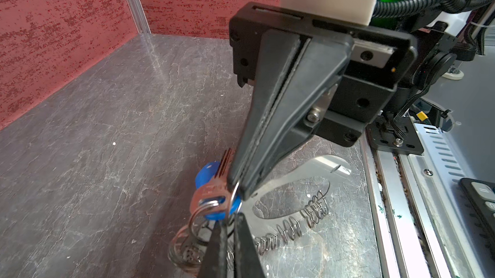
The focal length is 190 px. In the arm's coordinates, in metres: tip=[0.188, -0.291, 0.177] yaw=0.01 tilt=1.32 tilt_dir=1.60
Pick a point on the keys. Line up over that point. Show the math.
Keys: at (210, 195)
Spot straight below the gripper: below the picture
Gap right in the picture ≈ -0.008 m
Gap up in the picture ≈ 0.005 m
Picture right, in the arm's axes = (cos(yaw), sin(yaw)) = (cos(0.01), sin(0.01)) = (1.000, 0.010)
Picture up, in the arm's axes = (-sin(yaw), cos(yaw)) = (-0.010, 1.000)
Move = gap right × picture right + gap up × picture up = -0.008 × (1.000, 0.010) + 0.005 × (-0.010, 1.000) = (-0.008, 0.005) m
Target = tip + move = (0.188, -0.291) + (-0.008, 0.005) = (0.180, -0.286) m
Distance to move = √((-0.008)² + 0.005²) = 0.009 m
Lined up before moving (within 0.02 m)? 0.009 < 0.02, so yes
